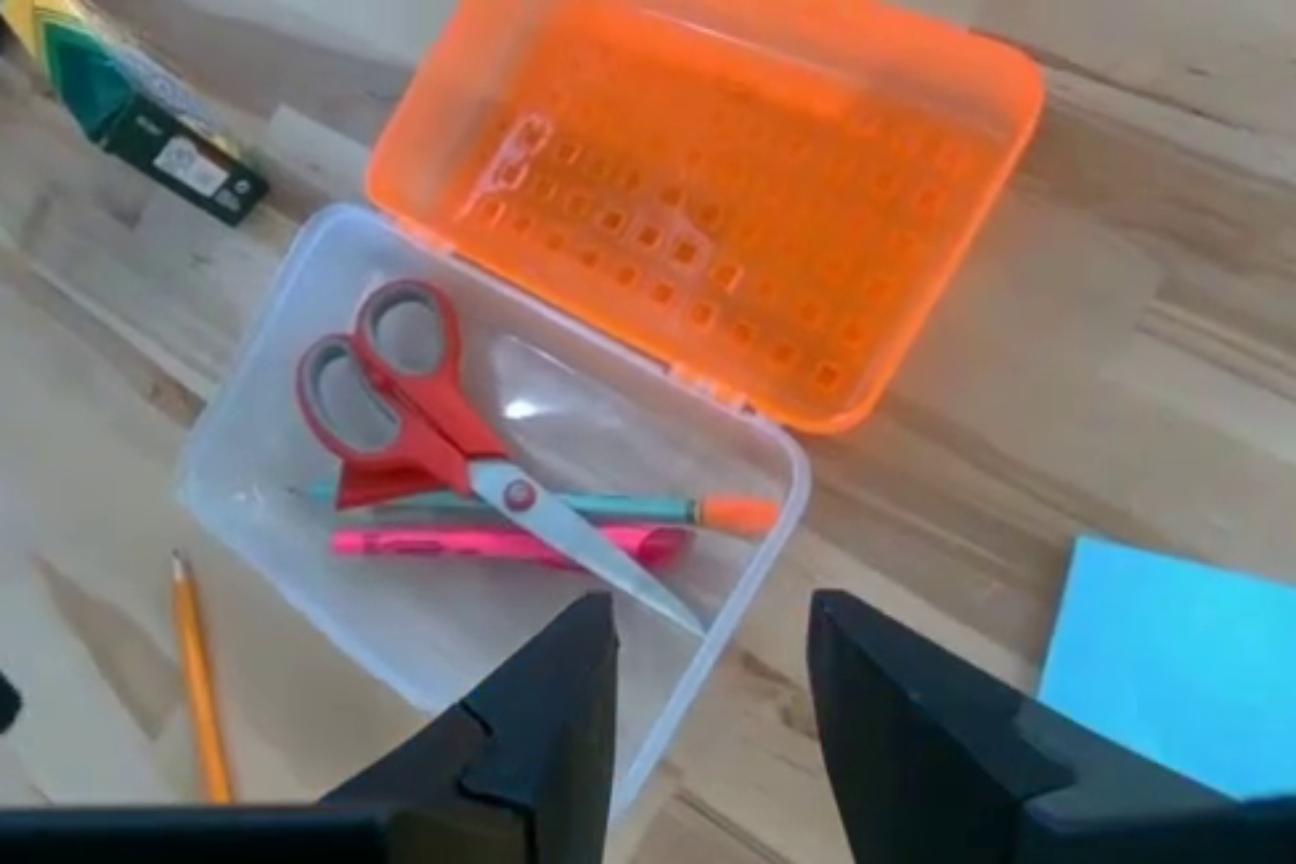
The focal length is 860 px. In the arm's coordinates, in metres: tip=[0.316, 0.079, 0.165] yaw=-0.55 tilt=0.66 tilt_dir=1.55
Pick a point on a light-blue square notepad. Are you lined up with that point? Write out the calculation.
Light-blue square notepad: at (1207, 661)
Spot straight below the gripper: (880, 642)
Offset right in the image ≈ 0.088 m
Offset up in the image ≈ -0.006 m
Image right, in the arm's axes = (cos(yaw), sin(yaw)) = (cos(-0.55), sin(-0.55)) = (0.853, -0.523)
Image up, in the arm's axes = (-sin(yaw), cos(yaw)) = (0.523, 0.853)
Move = offset right · image right + offset up · image up = 0.088 · (0.853, -0.523) + (-0.006) · (0.523, 0.853) = (0.072, -0.051) m
Goal = tip + move = (0.316, 0.079) + (0.072, -0.051) = (0.388, 0.028) m
Length of the move = √(0.072² + (-0.051)²) = 0.088 m
Lined up (within 0.02 m)? 0.088 ≥ 0.02, so no
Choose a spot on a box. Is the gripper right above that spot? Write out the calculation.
Box: at (594, 229)
Spot straight below the gripper: (880, 642)
Offset right in the image ≈ -0.098 m
Offset up in the image ≈ 0.156 m
Image right, in the arm's axes = (cos(yaw), sin(yaw)) = (cos(-0.55), sin(-0.55)) = (0.853, -0.523)
Image up, in the arm's axes = (-sin(yaw), cos(yaw)) = (0.523, 0.853)
Move = offset right · image right + offset up · image up = -0.098 · (0.853, -0.523) + 0.156 · (0.523, 0.853) = (-0.002, 0.184) m
Goal = tip + move = (0.316, 0.079) + (-0.002, 0.184) = (0.314, 0.263) m
Length of the move = √((-0.002)² + 0.184²) = 0.184 m
Lined up (within 0.02 m)? 0.184 ≥ 0.02, so no
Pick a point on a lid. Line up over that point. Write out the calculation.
Lid: at (708, 162)
Spot straight below the gripper: (880, 642)
Offset right in the image ≈ -0.053 m
Offset up in the image ≈ 0.175 m
Image right, in the arm's axes = (cos(yaw), sin(yaw)) = (cos(-0.55), sin(-0.55)) = (0.853, -0.523)
Image up, in the arm's axes = (-sin(yaw), cos(yaw)) = (0.523, 0.853)
Move = offset right · image right + offset up · image up = -0.053 · (0.853, -0.523) + 0.175 · (0.523, 0.853) = (0.046, 0.177) m
Goal = tip + move = (0.316, 0.079) + (0.046, 0.177) = (0.362, 0.256) m
Length of the move = √(0.046² + 0.177²) = 0.183 m
Already lined up (within 0.02 m)? 0.183 ≥ 0.02, so no
